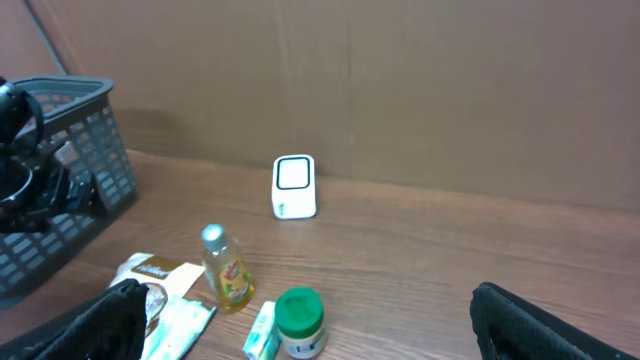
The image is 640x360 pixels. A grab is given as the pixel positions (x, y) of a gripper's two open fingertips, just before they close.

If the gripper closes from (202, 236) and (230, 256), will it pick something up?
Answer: Yes

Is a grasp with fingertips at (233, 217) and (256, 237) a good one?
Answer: No

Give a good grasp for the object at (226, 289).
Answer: [[194, 263], [243, 229]]

